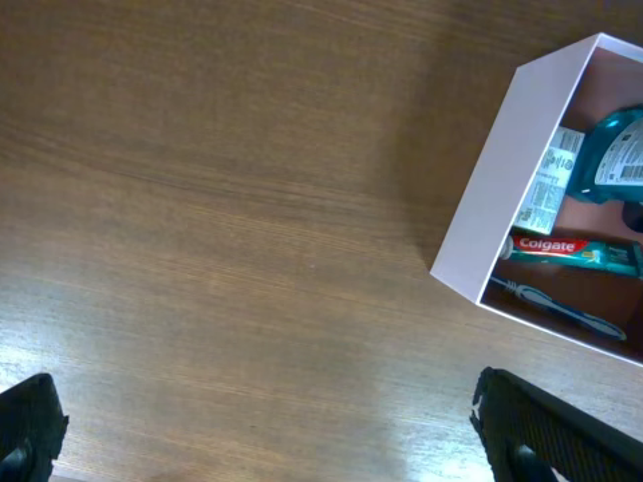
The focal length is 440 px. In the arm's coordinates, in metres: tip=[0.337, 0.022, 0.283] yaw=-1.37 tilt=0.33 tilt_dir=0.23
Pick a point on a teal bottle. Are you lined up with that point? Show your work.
Teal bottle: pixel (638, 166)
Where the gripper would land: (277, 237)
Gap right in the image ~ 0.249 m
Gap up in the image ~ 0.064 m
Image right, in the arm's axes = (cos(yaw), sin(yaw)) = (cos(-1.37), sin(-1.37)) = (0.199, -0.980)
Image up, in the arm's axes = (-sin(yaw), cos(yaw)) = (0.980, 0.199)
Move = gap right * image right + gap up * image up = 0.249 * (0.199, -0.980) + 0.064 * (0.980, 0.199) = (0.112, -0.231) m
New position = tip + move = (0.337, 0.022) + (0.112, -0.231) = (0.449, -0.209) m
Length of the move = sqrt(0.112**2 + (-0.231)**2) = 0.257 m
Lined up (within 0.02 m)? 0.257 >= 0.02, so no
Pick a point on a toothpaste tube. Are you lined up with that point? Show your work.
Toothpaste tube: pixel (616, 259)
Where the gripper would land: (277, 237)
Gap right in the image ~ 0.295 m
Gap up in the image ~ -0.011 m
Image right, in the arm's axes = (cos(yaw), sin(yaw)) = (cos(-1.37), sin(-1.37)) = (0.199, -0.980)
Image up, in the arm's axes = (-sin(yaw), cos(yaw)) = (0.980, 0.199)
Move = gap right * image right + gap up * image up = 0.295 * (0.199, -0.980) + (-0.011) * (0.980, 0.199) = (0.048, -0.291) m
New position = tip + move = (0.337, 0.022) + (0.048, -0.291) = (0.385, -0.269) m
Length of the move = sqrt(0.048**2 + (-0.291)**2) = 0.295 m
Lined up (within 0.02 m)? 0.295 >= 0.02, so no
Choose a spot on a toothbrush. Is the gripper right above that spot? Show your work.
Toothbrush: pixel (524, 292)
Where the gripper would land: (277, 237)
Gap right in the image ~ 0.223 m
Gap up in the image ~ -0.045 m
Image right, in the arm's axes = (cos(yaw), sin(yaw)) = (cos(-1.37), sin(-1.37)) = (0.199, -0.980)
Image up, in the arm's axes = (-sin(yaw), cos(yaw)) = (0.980, 0.199)
Move = gap right * image right + gap up * image up = 0.223 * (0.199, -0.980) + (-0.045) * (0.980, 0.199) = (0.000, -0.227) m
New position = tip + move = (0.337, 0.022) + (0.000, -0.227) = (0.337, -0.205) m
Length of the move = sqrt(0.000**2 + (-0.227)**2) = 0.227 m
Lined up (within 0.02 m)? 0.227 >= 0.02, so no
